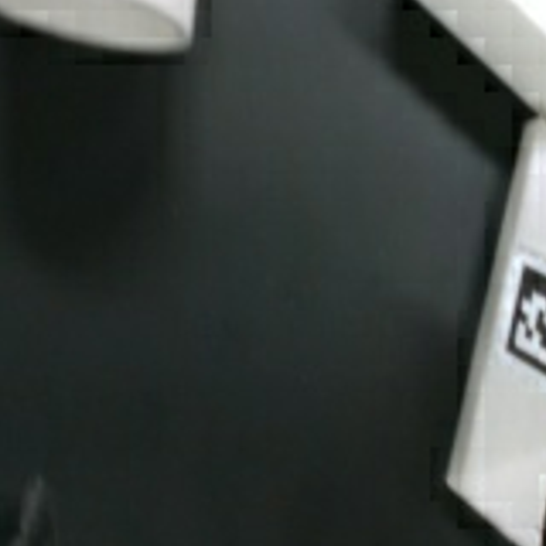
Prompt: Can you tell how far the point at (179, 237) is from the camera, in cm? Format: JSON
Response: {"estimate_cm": 19.3}

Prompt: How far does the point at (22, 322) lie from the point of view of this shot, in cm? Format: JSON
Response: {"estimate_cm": 18.2}

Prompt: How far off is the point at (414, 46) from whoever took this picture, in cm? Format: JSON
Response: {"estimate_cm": 21.2}

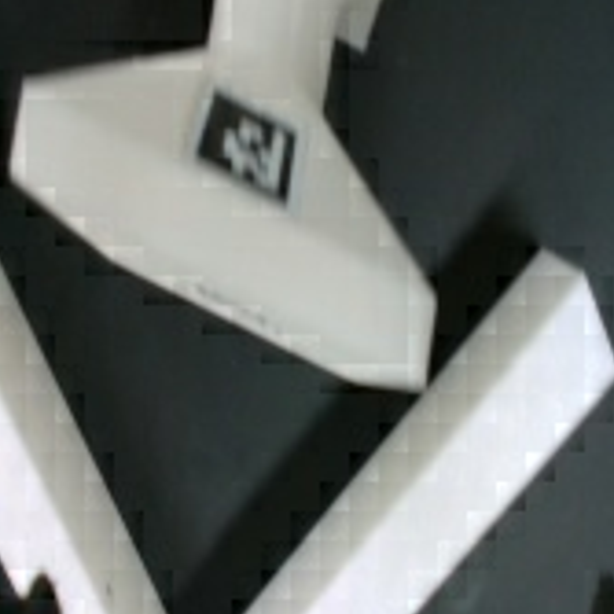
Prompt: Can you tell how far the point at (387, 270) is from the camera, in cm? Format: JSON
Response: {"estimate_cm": 12.1}

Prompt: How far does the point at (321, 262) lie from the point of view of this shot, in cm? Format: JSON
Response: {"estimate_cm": 11.9}

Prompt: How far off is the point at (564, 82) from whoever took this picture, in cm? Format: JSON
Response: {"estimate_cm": 20.1}

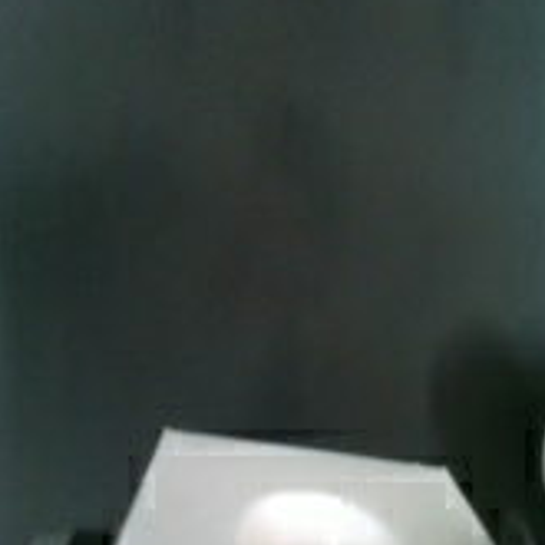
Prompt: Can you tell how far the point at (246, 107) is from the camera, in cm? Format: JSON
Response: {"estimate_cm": 12.2}

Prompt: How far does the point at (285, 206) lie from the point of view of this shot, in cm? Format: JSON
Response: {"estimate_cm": 12.8}

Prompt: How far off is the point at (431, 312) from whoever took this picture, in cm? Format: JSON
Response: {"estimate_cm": 14.0}

